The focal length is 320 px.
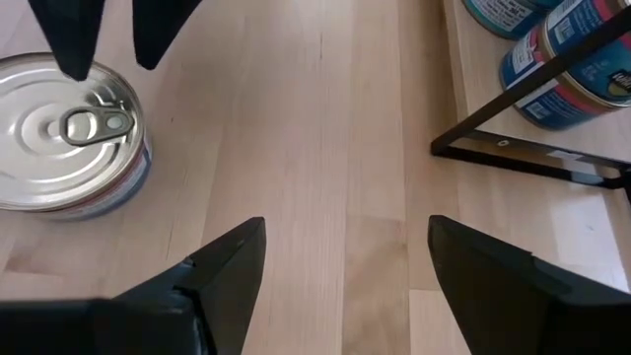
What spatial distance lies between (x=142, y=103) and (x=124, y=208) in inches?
2.88

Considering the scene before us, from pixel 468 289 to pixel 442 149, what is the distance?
7.55 inches

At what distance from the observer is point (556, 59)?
16.2 centimetres

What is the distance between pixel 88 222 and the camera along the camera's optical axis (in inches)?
7.24

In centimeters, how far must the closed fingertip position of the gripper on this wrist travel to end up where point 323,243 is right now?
11.0

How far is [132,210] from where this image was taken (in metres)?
0.19

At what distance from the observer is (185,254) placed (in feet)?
0.63

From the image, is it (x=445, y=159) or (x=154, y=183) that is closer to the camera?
(x=154, y=183)

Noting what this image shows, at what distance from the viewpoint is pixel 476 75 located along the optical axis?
245mm

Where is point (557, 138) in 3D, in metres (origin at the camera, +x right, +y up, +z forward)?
(0.187, 0.030, 0.244)

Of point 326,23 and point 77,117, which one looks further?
point 326,23

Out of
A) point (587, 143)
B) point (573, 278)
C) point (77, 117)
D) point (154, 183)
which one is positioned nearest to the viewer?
point (573, 278)

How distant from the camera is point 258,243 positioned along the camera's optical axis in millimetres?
99

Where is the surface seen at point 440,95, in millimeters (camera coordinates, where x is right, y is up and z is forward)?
(114, 74, 289)

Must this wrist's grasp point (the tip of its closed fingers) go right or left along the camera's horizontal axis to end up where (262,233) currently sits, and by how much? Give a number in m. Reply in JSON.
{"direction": "left", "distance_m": 0.028}

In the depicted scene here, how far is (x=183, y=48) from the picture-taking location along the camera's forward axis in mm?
239

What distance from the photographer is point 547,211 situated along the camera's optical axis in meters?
0.28

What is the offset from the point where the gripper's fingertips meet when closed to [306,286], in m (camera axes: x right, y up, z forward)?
(-0.016, -0.051, 0.095)

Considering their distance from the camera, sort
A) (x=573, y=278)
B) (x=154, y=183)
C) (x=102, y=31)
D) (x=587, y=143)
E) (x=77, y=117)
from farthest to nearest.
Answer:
(x=587, y=143) > (x=102, y=31) > (x=154, y=183) > (x=77, y=117) > (x=573, y=278)

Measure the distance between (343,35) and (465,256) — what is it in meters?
0.25

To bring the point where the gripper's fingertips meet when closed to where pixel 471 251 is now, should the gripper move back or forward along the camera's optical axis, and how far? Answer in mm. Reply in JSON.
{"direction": "back", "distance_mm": 29}

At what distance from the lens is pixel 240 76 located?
243 millimetres

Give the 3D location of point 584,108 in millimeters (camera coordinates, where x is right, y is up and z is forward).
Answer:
(183, 46, 216)

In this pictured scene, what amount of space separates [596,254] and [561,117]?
134mm

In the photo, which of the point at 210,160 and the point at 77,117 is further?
the point at 210,160

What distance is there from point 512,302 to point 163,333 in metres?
0.07

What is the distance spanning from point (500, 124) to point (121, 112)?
247 millimetres
